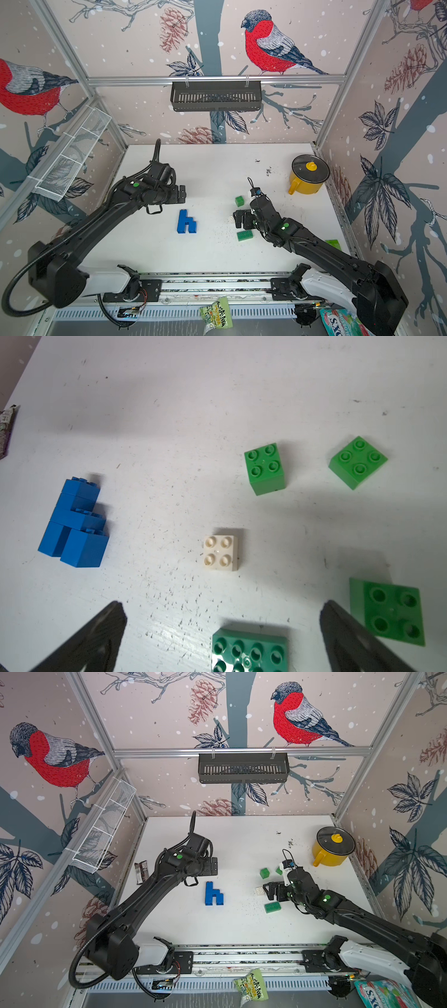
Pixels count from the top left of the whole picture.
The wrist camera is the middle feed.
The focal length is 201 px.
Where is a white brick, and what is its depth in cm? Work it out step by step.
Location: (221, 552)
Edges: (202, 553), (237, 553)
Size in the image = 237 - 202 = 35 px
Real size: about 3.5 cm
Depth = focal length * real size / size in the image = 201 * 3.5 / 35 = 20.1 cm
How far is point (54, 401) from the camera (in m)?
0.418
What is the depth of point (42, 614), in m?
0.274
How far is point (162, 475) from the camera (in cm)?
27.2
